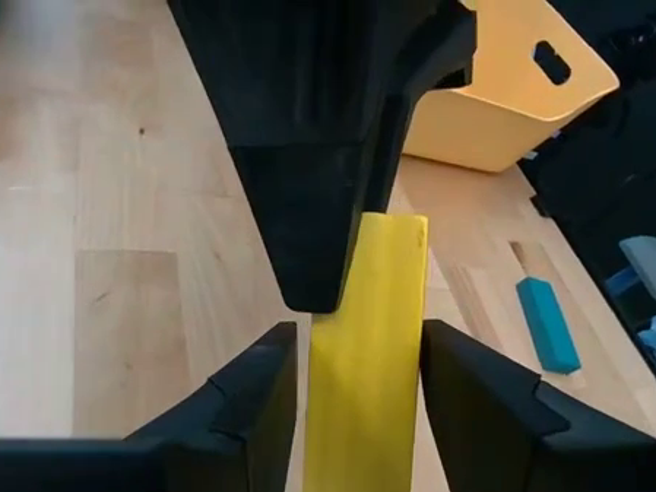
<question>Of the two ends of the x-interval covering the blue block at x=547, y=323 and the yellow block at x=364, y=336, which, left or right, is set by the blue block at x=547, y=323?</question>
<answer>right</answer>
<question>Working leftmost-first in the camera view, which should be grasped before the other, the yellow block at x=364, y=336 or the blue block at x=547, y=323?</question>
<answer>the yellow block</answer>
<question>Which wording, closer to or farther from, turns 'the yellow block at x=364, y=336 is ___ the lens than the blue block at x=547, y=323' into a correct statement?</question>
<answer>closer to</answer>
